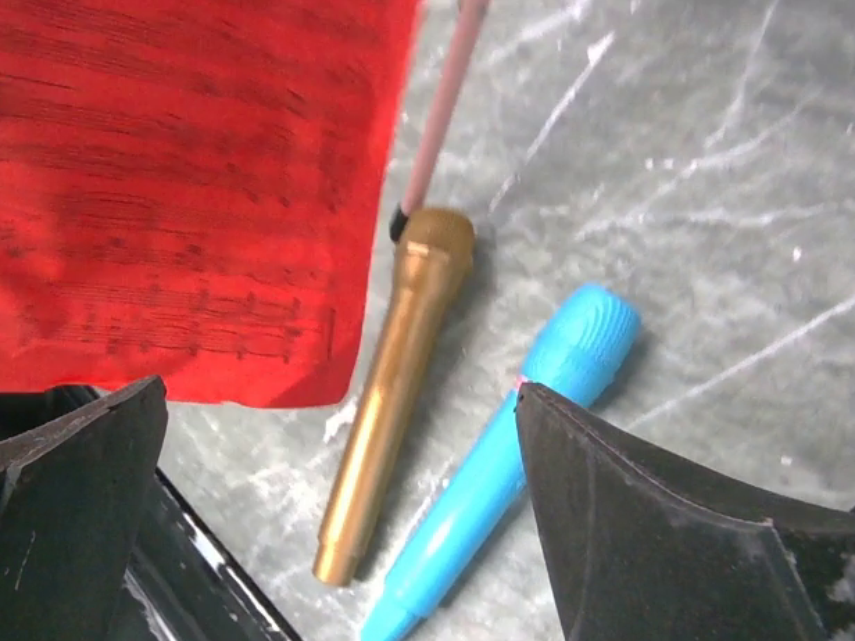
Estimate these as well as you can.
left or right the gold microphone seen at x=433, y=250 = Right
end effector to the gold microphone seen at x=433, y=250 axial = 0.180 metres
